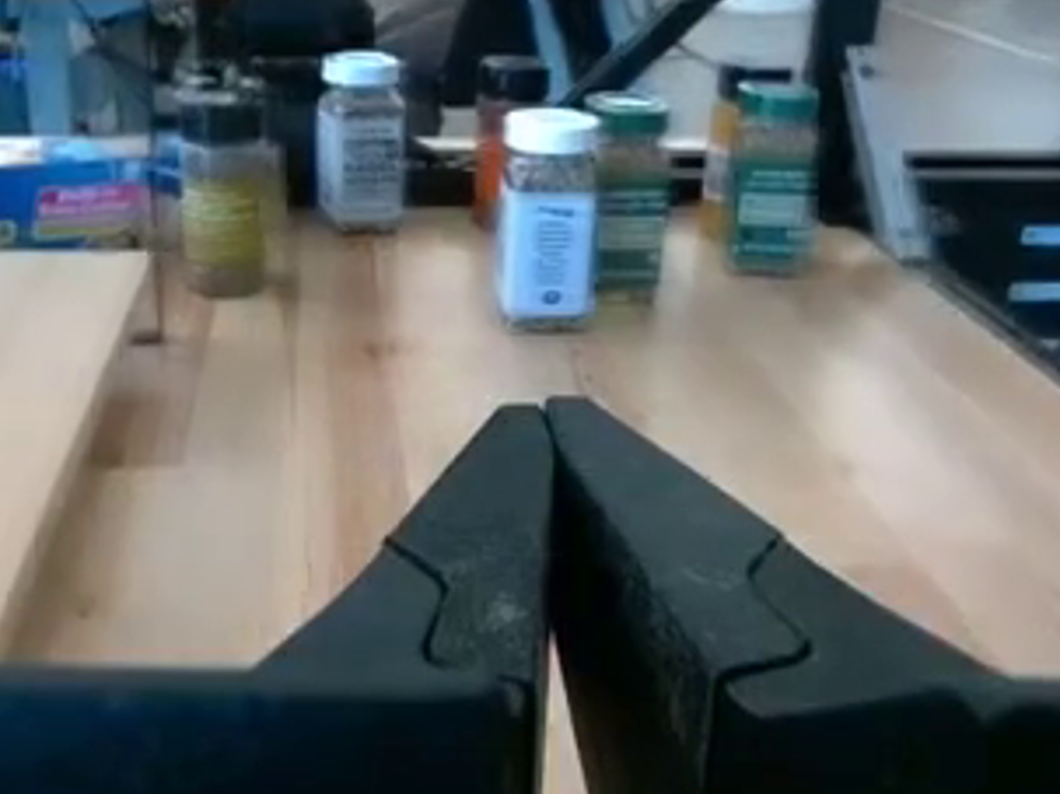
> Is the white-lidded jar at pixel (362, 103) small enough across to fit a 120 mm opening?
Yes.
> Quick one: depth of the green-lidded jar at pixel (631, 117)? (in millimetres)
595 mm.
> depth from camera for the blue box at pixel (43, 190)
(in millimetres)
645 mm.
